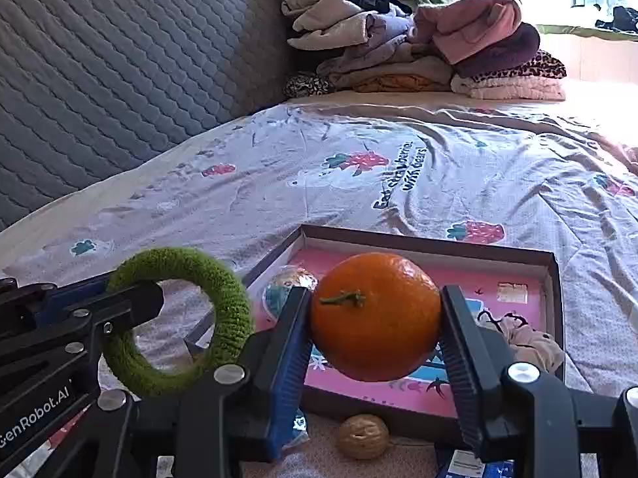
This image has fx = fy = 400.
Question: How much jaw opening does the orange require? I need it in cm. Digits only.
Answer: 3.6

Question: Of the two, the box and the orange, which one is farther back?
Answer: box

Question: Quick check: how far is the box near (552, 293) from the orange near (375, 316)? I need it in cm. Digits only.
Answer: 31.6

